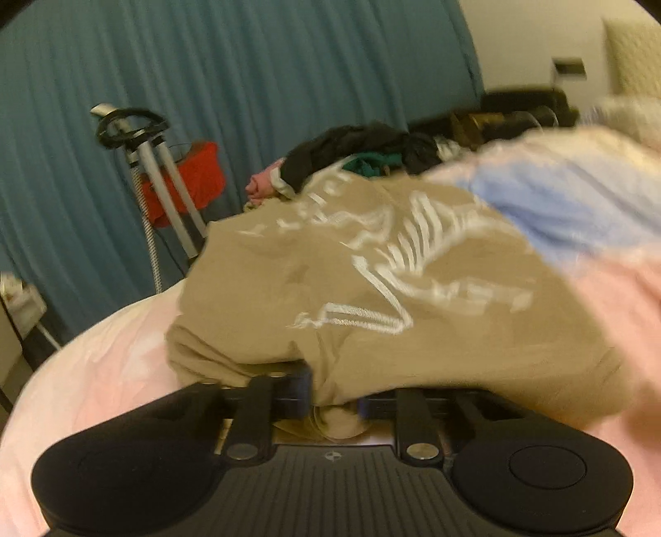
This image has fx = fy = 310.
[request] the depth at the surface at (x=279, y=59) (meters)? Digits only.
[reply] 1.112
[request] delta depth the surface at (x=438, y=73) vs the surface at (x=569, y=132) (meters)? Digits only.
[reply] 0.947
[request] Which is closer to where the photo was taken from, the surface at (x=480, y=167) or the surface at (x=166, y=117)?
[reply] surface at (x=480, y=167)
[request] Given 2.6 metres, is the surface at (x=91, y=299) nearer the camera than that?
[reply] yes
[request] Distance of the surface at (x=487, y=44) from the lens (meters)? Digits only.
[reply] 1.207
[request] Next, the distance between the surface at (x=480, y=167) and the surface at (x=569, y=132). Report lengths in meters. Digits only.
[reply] 0.275
